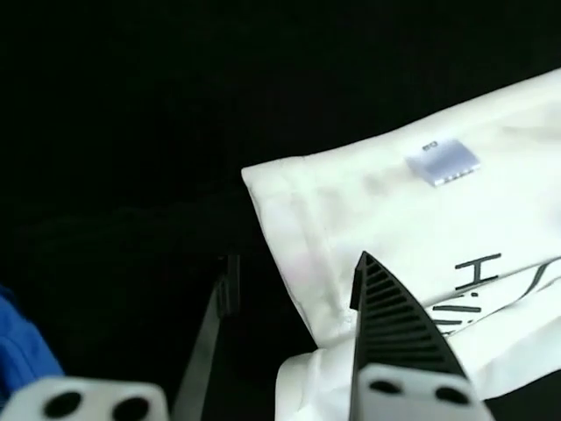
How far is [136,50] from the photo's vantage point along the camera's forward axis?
144 millimetres

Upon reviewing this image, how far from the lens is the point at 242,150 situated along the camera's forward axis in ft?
0.520

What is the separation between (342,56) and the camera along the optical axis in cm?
15.5

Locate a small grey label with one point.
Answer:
[443, 160]

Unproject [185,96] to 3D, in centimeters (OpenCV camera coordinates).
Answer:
(-3.2, -4.1, 15.1)

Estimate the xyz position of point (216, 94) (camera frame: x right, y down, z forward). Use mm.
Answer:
(-21, -42, 152)

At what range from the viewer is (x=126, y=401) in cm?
7.0

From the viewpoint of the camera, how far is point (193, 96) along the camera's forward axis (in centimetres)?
15.1

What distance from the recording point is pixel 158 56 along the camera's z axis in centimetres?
14.6

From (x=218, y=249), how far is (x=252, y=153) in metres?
0.043

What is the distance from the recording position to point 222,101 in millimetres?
153

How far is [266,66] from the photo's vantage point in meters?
0.152
